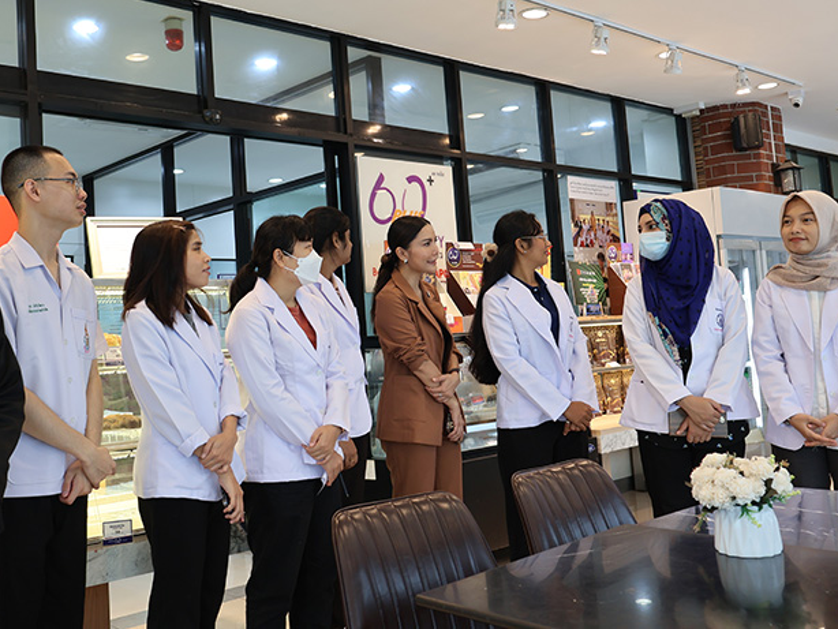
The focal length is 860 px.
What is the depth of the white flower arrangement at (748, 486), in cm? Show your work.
Opposite edges: (689, 482), (794, 492)
Physical size ~ 24.0 cm
Apparent size = sqrt((794 - 689)**2 + (492 - 482)**2) = 105 px
Distance from the camera = focal length * physical size / apparent size = 860 * 24.0 / 105 = 196.6 cm
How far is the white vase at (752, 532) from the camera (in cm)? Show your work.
Opposite edges: (714, 531), (781, 531)
Physical size ~ 14.8 cm
Apparent size = 781 - 714 = 67 px
Distance from the camera = focal length * physical size / apparent size = 860 * 14.8 / 67 = 190.0 cm
